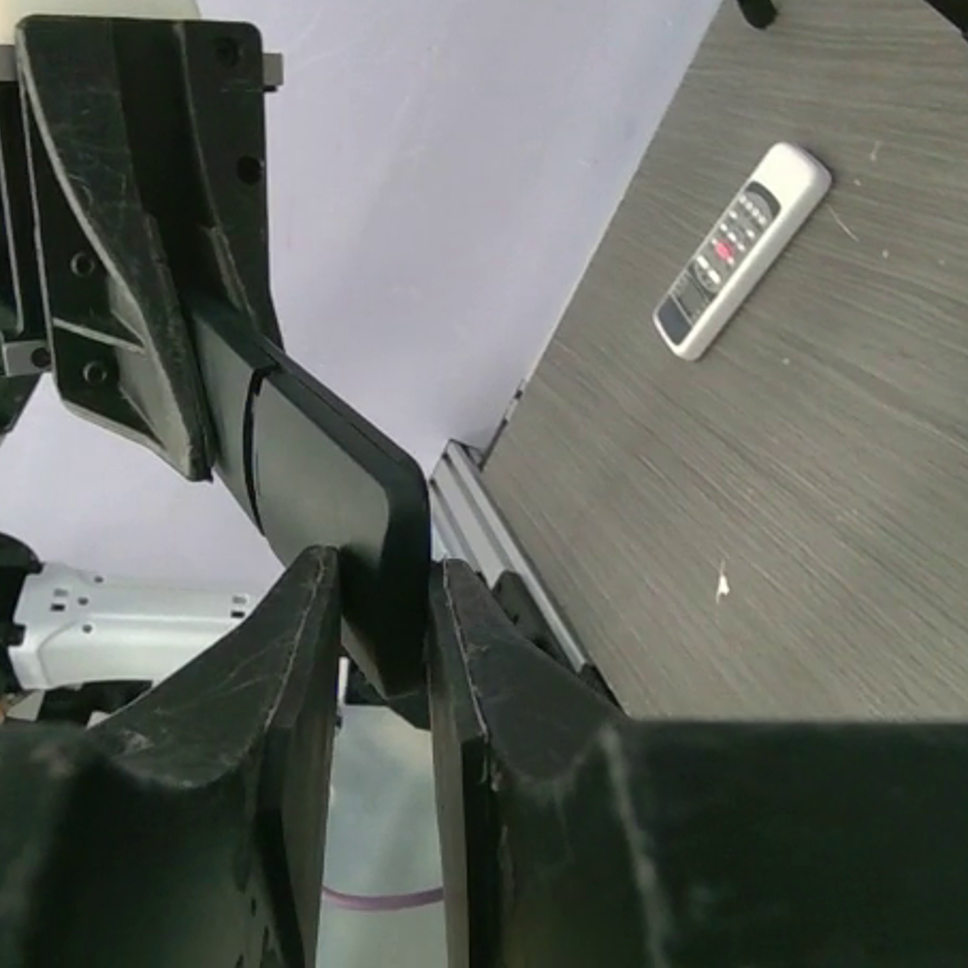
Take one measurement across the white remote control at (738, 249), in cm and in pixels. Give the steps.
Actual span ≈ 13.2 cm
Endpoints: (668, 344), (809, 156)
Span in the image = √((809 - 668)² + (344 - 156)²) = 235 px
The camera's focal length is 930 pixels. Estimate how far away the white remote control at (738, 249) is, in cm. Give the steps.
Depth = focal length · actual span / span in the image = 930 · 13.2 / 235 = 52.2 cm
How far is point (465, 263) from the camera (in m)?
0.815
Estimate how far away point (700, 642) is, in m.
0.501
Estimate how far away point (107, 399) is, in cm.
25.6
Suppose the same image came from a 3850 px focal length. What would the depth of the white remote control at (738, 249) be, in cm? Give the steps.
Depth = focal length · actual span / span in the image = 3850 · 13.2 / 235 = 216.3 cm
